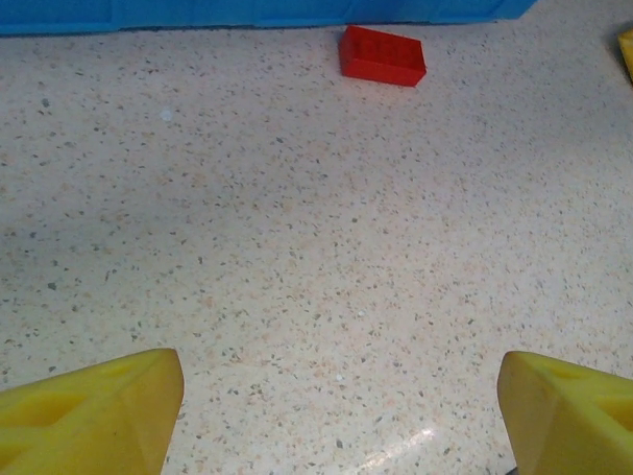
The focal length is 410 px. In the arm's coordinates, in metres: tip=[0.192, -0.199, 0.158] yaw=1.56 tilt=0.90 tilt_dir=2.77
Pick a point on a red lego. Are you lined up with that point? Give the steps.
Red lego: pixel (376, 56)
Going straight down, the gripper lands at: (233, 372)
Error right in the image ≈ 0.082 m
Error up in the image ≈ 0.222 m
Image right, in the arm's axes = (cos(yaw), sin(yaw)) = (cos(1.56), sin(1.56)) = (0.011, 1.000)
Image up, in the arm's axes = (-sin(yaw), cos(yaw)) = (-1.000, 0.011)
Move = error right · image right + error up · image up = 0.082 · (0.011, 1.000) + 0.222 · (-1.000, 0.011) = (-0.221, 0.084) m
Goal = tip + move = (0.192, -0.199) + (-0.221, 0.084) = (-0.029, -0.115) m
Distance to move = √((-0.221)² + 0.084²) = 0.236 m
Lined up (within 0.02 m)? 0.236 ≥ 0.02, so no
